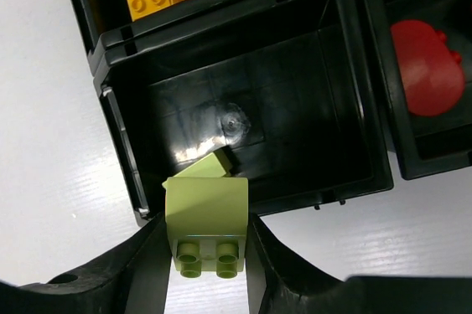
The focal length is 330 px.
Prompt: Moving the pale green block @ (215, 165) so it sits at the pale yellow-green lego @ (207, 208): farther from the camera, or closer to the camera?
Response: closer

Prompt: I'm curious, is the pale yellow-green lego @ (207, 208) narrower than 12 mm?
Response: nope

